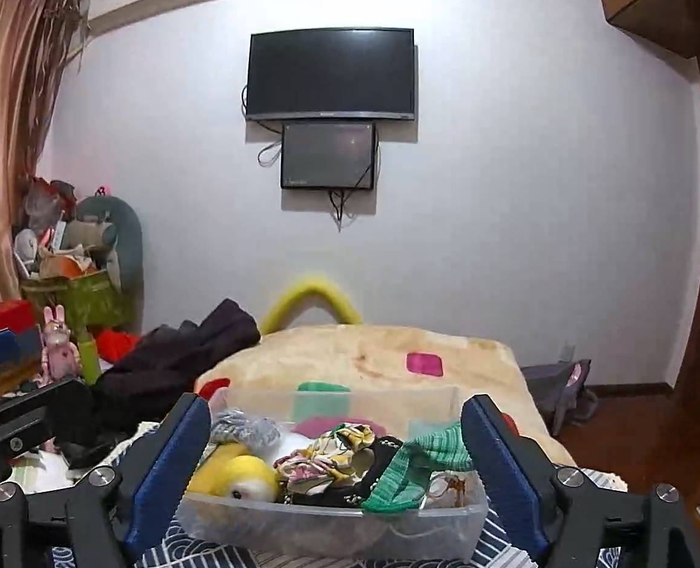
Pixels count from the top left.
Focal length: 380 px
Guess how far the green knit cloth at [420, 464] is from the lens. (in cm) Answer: 23.4 cm
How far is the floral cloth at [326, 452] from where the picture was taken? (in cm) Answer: 25.5 cm
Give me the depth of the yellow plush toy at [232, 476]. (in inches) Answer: 9.4 in
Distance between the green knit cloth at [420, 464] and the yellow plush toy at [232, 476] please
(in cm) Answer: 13.6 cm
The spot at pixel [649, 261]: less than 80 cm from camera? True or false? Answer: false
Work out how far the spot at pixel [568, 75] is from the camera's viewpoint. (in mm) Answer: 1377 mm
